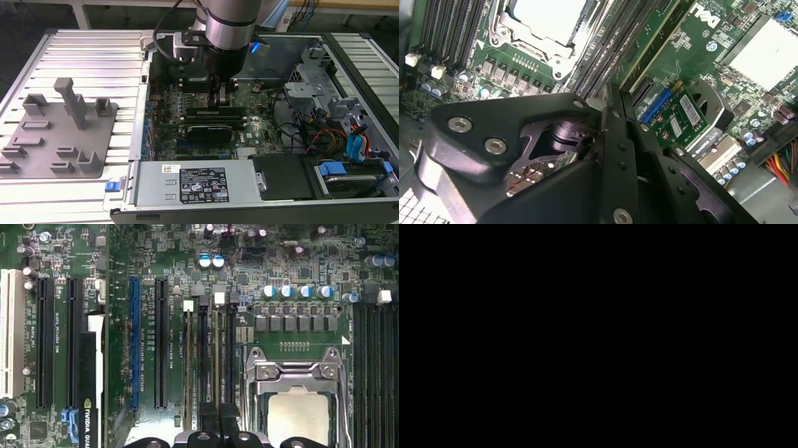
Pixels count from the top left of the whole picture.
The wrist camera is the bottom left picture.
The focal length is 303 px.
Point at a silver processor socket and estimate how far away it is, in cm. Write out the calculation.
Pixel: (299, 407)
Edge pixels: (242, 401), (347, 400)
Span in the image = √((347 - 242)² + (401 - 400)²) = 105 px
Real span ≈ 7.5 cm
Distance from the camera = focal length × real span / span in the image = 303 × 7.5 / 105 = 21.6 cm
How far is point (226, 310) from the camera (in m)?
0.213
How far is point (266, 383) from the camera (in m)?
0.211
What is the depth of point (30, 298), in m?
0.212
